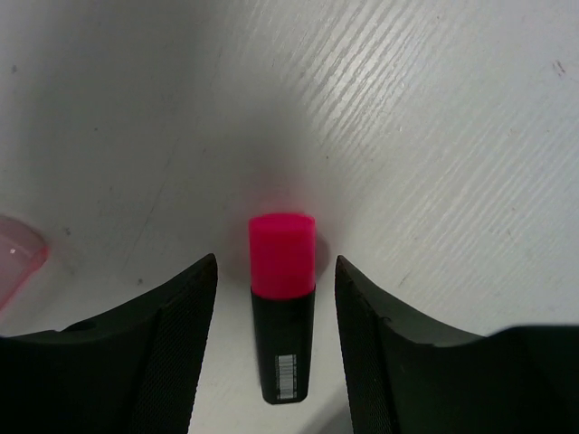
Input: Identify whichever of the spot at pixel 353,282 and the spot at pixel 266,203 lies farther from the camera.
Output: the spot at pixel 266,203
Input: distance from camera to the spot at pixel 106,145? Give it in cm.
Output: 12.9 cm
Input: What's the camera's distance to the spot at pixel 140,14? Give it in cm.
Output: 11.2 cm
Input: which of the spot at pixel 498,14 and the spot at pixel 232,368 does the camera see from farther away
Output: the spot at pixel 232,368
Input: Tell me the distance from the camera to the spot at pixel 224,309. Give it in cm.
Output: 16.6 cm
